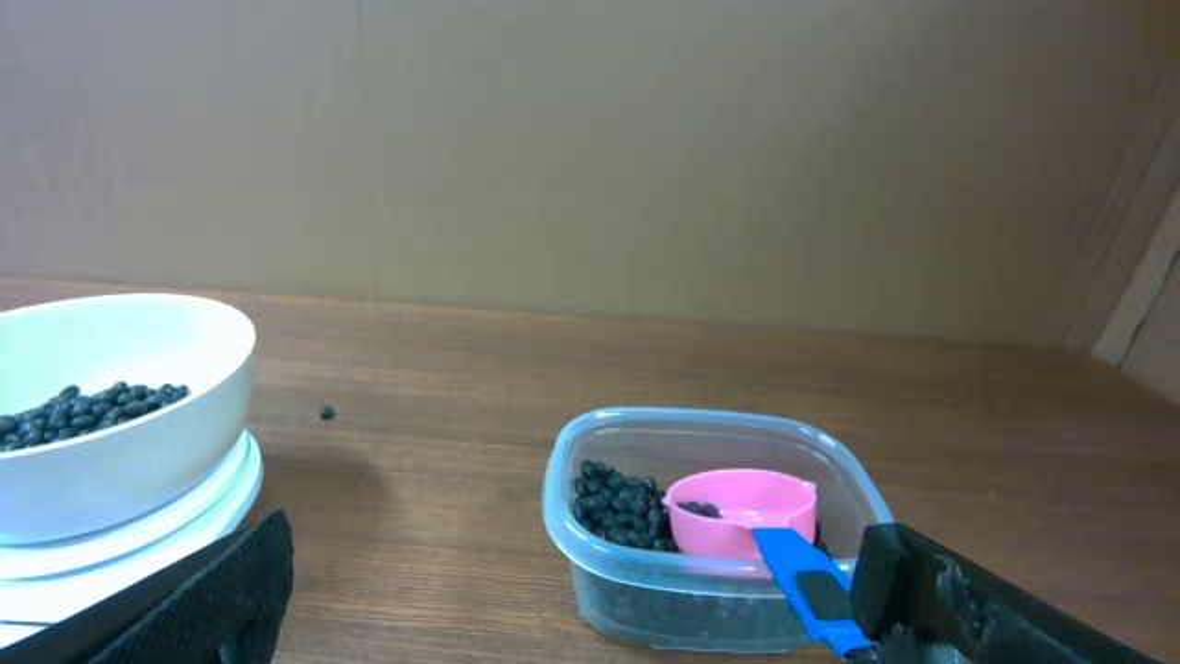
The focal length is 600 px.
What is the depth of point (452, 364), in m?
0.525
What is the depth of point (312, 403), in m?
0.456
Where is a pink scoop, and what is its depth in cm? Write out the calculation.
Position in the image: (764, 498)
Edges: (670, 513), (814, 513)
Size in the image = 814 - 670 = 144 px
Real size ≈ 7.2 cm
Depth = focal length × real size / size in the image = 600 × 7.2 / 144 = 30.0 cm
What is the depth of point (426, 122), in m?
0.563
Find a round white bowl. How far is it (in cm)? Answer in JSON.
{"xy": [83, 482], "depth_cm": 24.8}
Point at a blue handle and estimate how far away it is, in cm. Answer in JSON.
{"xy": [814, 581], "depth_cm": 21.4}
